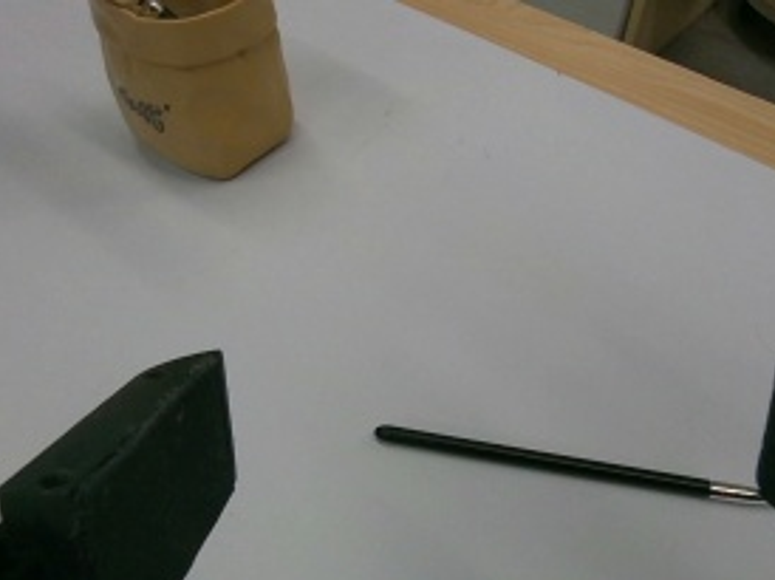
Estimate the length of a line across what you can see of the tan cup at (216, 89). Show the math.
True size ≈ 7.7 cm
Edge pixels: (111, 89), (287, 89)
Apparent size = 287 − 111 = 176 px
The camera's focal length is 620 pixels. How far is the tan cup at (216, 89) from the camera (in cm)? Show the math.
Distance from the camera = focal length × true size ÷ apparent size = 620 × 7.7 ÷ 176 = 27.1 cm
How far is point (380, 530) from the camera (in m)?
0.197
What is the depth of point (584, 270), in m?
0.267
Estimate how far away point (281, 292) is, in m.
0.254
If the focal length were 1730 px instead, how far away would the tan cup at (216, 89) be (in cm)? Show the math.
Distance from the camera = focal length × true size ÷ apparent size = 1730 × 7.7 ÷ 176 = 75.7 cm
